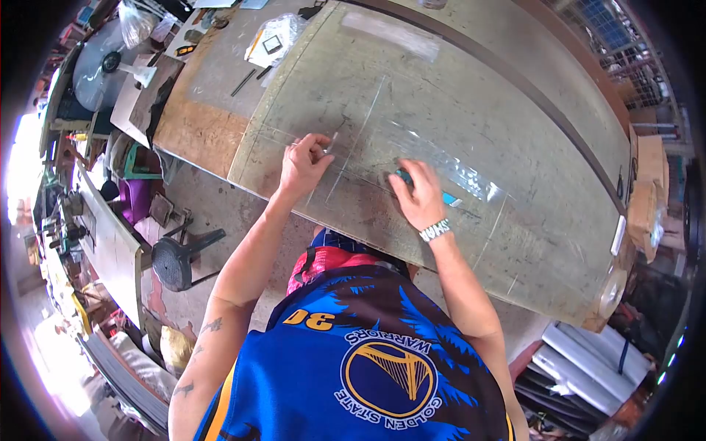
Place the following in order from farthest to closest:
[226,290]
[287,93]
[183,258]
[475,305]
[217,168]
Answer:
[183,258] → [217,168] → [287,93] → [475,305] → [226,290]

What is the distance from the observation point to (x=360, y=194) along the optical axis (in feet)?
1.561

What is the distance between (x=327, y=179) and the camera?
474 millimetres

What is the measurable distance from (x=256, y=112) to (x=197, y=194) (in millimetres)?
1220

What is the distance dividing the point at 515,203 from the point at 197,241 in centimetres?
181.3

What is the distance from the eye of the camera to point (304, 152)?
0.395 meters

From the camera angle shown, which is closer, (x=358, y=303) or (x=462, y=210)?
(x=358, y=303)

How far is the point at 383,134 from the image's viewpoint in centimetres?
46.1

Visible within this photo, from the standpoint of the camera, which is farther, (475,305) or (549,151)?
(549,151)

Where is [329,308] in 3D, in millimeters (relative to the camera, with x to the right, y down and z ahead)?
(-40, 130, 306)

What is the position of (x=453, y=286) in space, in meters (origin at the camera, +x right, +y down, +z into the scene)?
(0.169, 0.120, 0.358)

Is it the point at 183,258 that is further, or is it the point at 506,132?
the point at 183,258

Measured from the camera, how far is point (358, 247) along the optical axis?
0.645m

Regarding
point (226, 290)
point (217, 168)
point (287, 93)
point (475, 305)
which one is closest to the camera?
point (226, 290)

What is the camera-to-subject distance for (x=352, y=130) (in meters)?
0.455

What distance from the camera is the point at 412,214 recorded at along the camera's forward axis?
0.389 meters

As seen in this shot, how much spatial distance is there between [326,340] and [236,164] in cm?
43.2

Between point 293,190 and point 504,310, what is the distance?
1.822 m

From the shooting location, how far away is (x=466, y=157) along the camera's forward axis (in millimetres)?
469

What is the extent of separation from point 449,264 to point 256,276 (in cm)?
32.9

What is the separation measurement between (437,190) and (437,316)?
0.212m

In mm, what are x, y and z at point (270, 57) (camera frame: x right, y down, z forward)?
(-220, -411, 440)

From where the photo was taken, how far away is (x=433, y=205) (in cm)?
37.3
